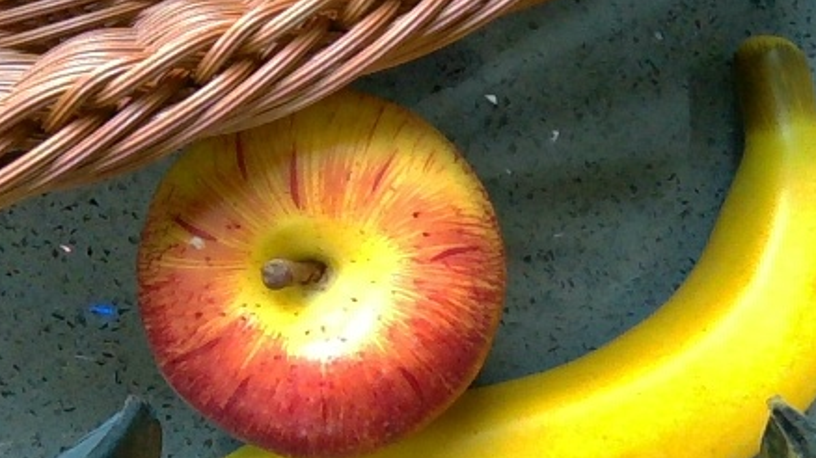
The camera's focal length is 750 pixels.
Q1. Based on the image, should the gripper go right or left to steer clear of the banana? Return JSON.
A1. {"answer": "left"}

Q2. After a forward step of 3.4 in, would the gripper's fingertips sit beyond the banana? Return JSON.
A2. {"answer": true}

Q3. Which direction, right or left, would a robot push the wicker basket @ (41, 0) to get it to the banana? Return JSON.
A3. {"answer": "right"}

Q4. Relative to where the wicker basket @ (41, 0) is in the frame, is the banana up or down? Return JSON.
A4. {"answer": "down"}

